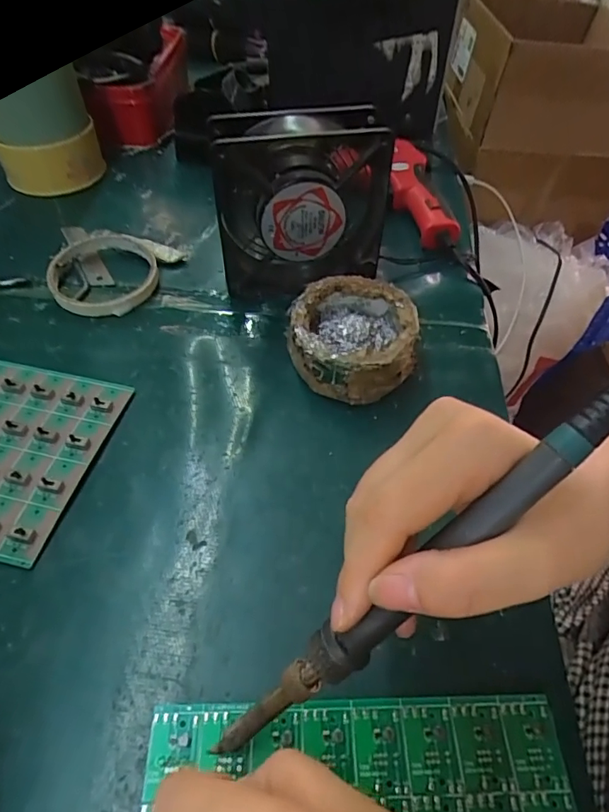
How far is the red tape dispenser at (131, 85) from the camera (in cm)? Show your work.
Opposite edges: (160, 24), (160, 142)
Physical size ~ 13.7 cm
Size in pixels = 142 - 24 = 118 px
Focal length ~ 490 px
Distance = focal length * physical size / size in pixels = 490 * 13.7 / 118 = 56.9 cm
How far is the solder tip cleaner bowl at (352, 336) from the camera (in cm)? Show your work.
Opposite edges: (286, 338), (419, 338)
Physical size ~ 9.2 cm
Size in pixels = 419 - 286 = 133 px
Distance = focal length * physical size / size in pixels = 490 * 9.2 / 133 = 33.9 cm
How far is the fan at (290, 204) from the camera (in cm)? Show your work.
Opposite edges: (292, 109), (291, 299)
Physical size ~ 13.9 cm
Size in pixels = sqrt((292 - 291)**2 + (299 - 109)**2) = 190 px
Distance = focal length * physical size / size in pixels = 490 * 13.9 / 190 = 35.8 cm
